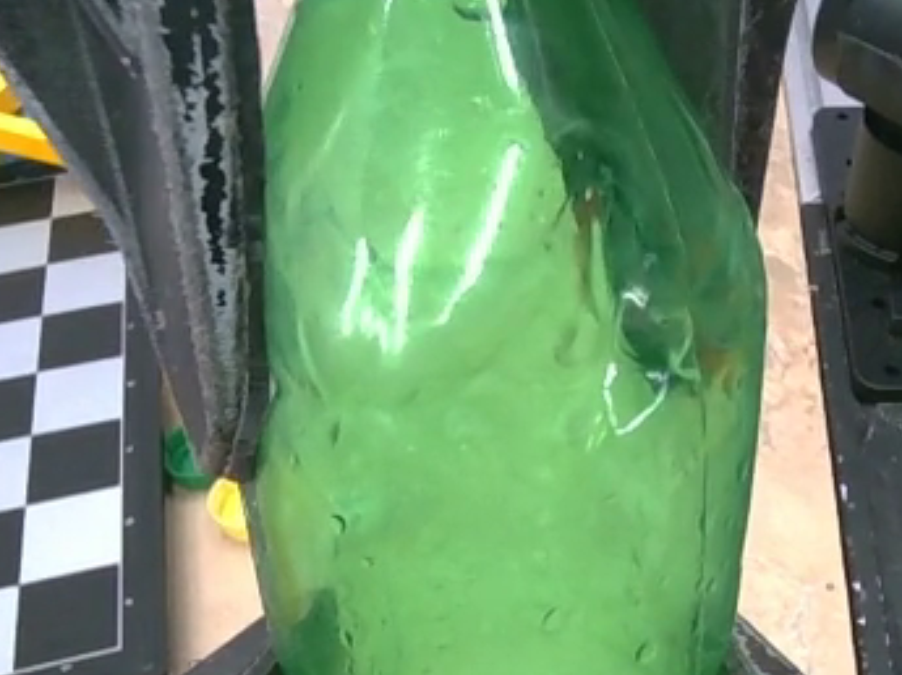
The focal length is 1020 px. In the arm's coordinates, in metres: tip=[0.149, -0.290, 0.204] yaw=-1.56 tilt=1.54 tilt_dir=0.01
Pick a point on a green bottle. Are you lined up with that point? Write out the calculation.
Green bottle: pixel (516, 268)
Where the gripper would land if lowered straight down: (509, 629)
Offset right in the image ≈ 0.009 m
Offset up in the image ≈ -0.010 m, ignoring height (the point only appears above the landing spot because of the viewpoint)
Image right, in the arm's axes = (cos(yaw), sin(yaw)) = (cos(-1.56), sin(-1.56)) = (0.011, -1.000)
Image up, in the arm's axes = (-sin(yaw), cos(yaw)) = (1.000, 0.011)
Move = offset right · image right + offset up · image up = 0.009 · (0.011, -1.000) + (-0.010) · (1.000, 0.011) = (-0.010, -0.009) m
Target = tip + move = (0.149, -0.290) + (-0.010, -0.009) = (0.139, -0.299) m
Distance to move = √((-0.010)² + (-0.009)²) = 0.013 m
Lined up (within 0.02 m)? 0.013 < 0.02, so yes
